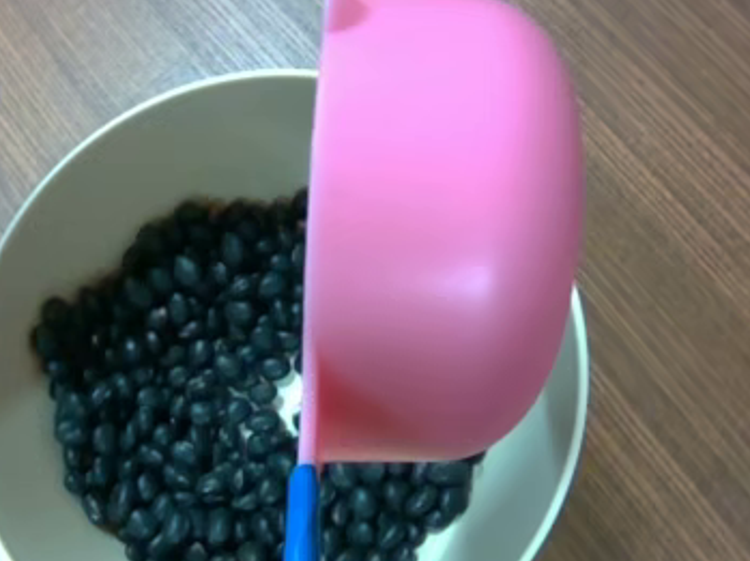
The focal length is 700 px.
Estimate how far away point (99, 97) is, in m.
0.324
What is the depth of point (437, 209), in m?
0.092
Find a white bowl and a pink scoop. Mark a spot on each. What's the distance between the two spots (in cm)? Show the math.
White bowl: at (213, 140), depth ≈ 22.3 cm
Pink scoop: at (448, 160), depth ≈ 9.2 cm
Offset in the image plane ≈ 6.7 cm
Depth offset = 22.3 - 9.2 = 13.1 cm
Distance = sqrt(offset in the image plane^2 + depth offset^2) = sqrt(6.7^2 + 13.1^2) = 14.7 cm
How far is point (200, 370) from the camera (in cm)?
23.7
